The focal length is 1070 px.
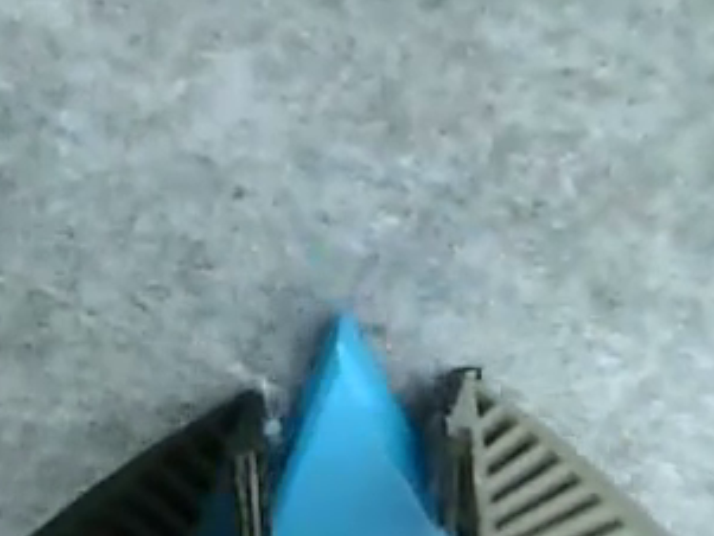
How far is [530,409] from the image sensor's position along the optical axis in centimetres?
12.4

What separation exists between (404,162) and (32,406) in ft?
0.172

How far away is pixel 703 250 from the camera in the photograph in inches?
4.53

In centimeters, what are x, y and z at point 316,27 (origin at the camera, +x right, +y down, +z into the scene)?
(-0.4, -2.3, 10.4)

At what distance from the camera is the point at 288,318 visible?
0.386 ft

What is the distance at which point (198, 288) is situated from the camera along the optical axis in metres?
0.116

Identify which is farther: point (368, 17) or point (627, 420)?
point (627, 420)

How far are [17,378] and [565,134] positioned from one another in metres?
0.067

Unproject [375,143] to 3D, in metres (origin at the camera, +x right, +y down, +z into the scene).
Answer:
(0.002, -0.013, 0.109)

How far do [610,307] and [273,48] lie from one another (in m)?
0.046

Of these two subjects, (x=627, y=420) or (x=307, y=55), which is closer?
(x=307, y=55)

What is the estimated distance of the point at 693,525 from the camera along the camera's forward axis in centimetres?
13.2

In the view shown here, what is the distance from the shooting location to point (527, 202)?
0.112 meters

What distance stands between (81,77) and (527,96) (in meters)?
0.044

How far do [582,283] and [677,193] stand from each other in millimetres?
14

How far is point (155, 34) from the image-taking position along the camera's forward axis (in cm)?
10.4

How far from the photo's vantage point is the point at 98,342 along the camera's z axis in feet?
0.392

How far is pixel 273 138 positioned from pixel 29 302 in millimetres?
34

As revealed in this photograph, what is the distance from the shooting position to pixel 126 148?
10.8cm

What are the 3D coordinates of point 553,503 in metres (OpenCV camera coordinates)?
(0.019, 0.023, 0.103)
